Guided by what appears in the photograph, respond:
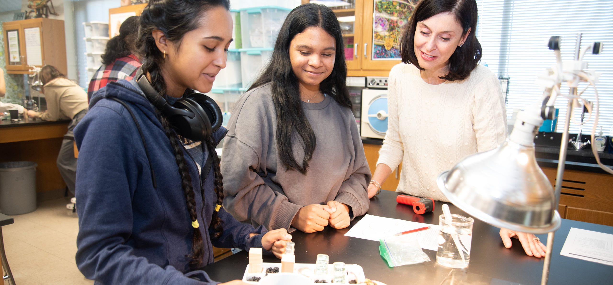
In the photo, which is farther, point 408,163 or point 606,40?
point 606,40

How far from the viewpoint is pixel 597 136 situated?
2.44m

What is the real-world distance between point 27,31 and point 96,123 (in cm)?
563

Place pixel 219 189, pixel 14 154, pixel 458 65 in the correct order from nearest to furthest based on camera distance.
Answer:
1. pixel 219 189
2. pixel 458 65
3. pixel 14 154

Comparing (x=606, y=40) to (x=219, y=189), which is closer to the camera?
(x=219, y=189)

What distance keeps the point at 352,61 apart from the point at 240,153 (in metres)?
2.15

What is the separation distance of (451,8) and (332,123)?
59cm

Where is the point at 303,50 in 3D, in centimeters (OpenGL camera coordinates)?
(-1, 31, -123)

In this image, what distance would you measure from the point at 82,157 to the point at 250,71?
2.48 metres

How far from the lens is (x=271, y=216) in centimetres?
114

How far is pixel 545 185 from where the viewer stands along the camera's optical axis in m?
0.49

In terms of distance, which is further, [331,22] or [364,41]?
[364,41]

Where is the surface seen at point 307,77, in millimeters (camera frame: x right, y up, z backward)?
(2, 219, -1258)

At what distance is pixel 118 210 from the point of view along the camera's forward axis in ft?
2.28

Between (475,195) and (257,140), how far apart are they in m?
0.79

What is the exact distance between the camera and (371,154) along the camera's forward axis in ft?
9.53

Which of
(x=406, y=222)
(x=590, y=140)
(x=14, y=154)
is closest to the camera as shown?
(x=406, y=222)

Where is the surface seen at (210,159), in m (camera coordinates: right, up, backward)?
(-0.25, -0.04, -0.96)

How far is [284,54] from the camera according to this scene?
129cm

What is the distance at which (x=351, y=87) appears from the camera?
315 cm

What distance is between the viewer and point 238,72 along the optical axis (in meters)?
3.16

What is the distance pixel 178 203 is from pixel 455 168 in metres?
0.59

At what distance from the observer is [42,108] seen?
200 inches
